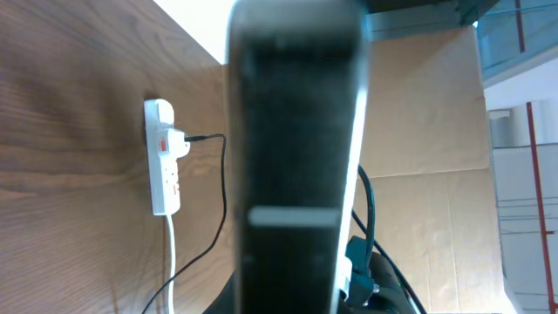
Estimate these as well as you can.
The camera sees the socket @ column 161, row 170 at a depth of 0.50 meters.
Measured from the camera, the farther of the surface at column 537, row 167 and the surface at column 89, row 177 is the surface at column 537, row 167.
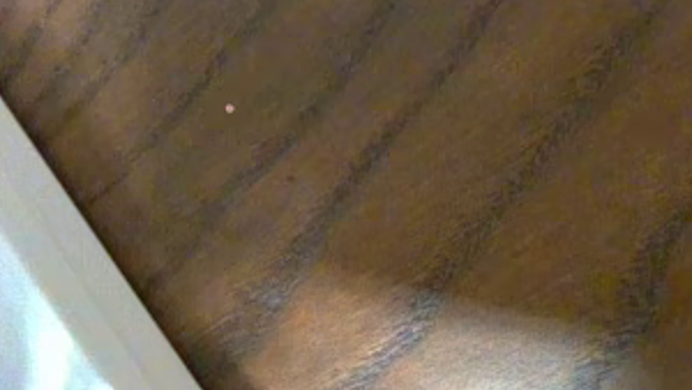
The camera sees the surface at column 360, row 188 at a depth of 0.11 meters.
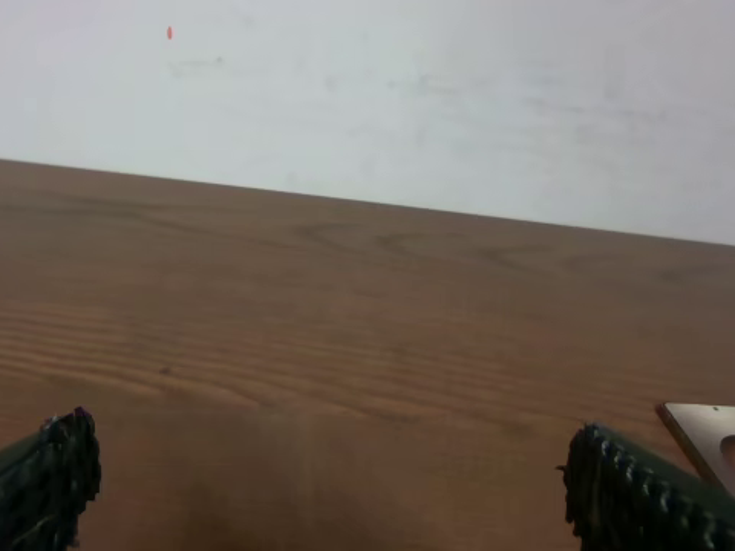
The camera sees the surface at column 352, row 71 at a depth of 0.53 meters.
